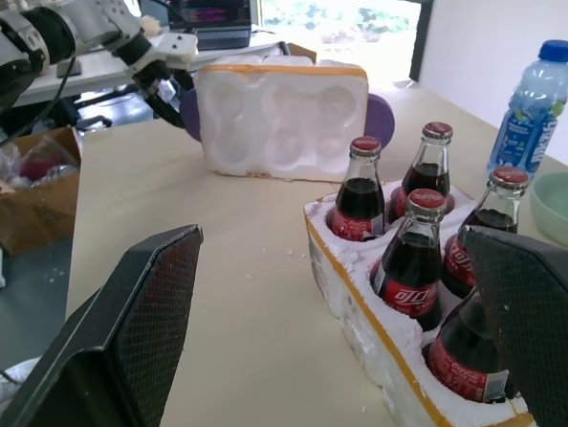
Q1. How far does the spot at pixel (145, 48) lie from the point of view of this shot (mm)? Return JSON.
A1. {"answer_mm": 511}

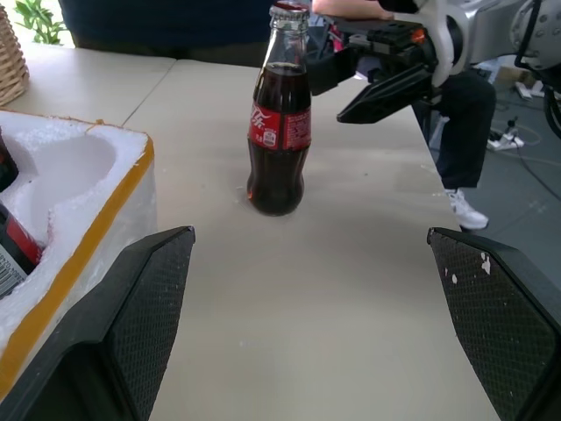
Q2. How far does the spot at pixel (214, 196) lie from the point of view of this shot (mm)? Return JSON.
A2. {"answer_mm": 358}

